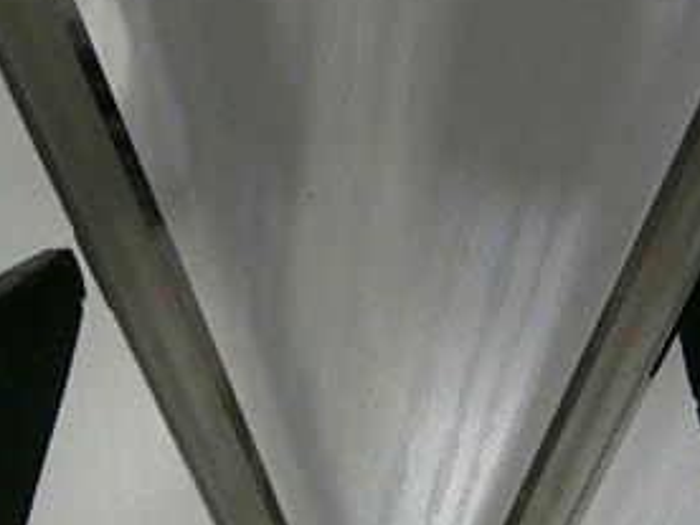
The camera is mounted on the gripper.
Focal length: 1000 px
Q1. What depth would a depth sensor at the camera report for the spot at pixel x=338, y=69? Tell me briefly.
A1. About 14 centimetres from the camera.

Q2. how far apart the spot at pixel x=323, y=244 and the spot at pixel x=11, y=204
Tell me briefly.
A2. Around 5 centimetres.

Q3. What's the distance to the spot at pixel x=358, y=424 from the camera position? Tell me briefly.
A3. About 17 centimetres.

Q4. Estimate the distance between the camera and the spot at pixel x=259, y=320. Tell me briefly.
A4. Somewhere near 16 centimetres.

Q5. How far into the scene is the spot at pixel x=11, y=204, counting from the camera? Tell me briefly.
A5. Maybe 16 centimetres.

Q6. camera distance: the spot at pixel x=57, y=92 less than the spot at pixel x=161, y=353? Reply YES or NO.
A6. YES

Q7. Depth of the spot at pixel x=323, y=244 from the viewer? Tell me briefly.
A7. 15 centimetres or so.

